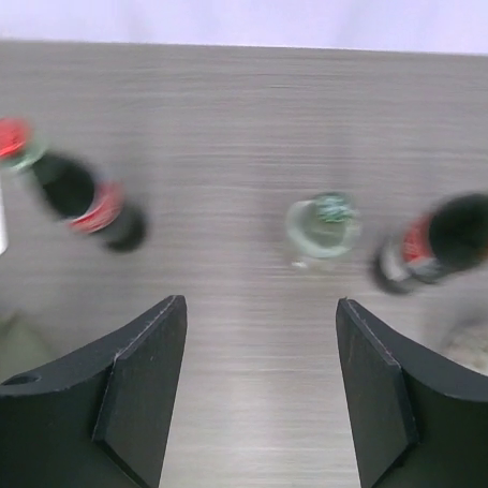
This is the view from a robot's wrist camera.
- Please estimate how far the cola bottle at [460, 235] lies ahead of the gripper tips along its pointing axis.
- about 12.1 centimetres
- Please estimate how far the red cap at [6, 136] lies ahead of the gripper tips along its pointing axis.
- about 14.8 centimetres
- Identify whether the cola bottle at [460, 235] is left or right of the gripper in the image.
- right
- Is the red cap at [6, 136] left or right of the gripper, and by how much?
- left by 16.5 centimetres
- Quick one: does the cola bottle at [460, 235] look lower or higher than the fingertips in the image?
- higher
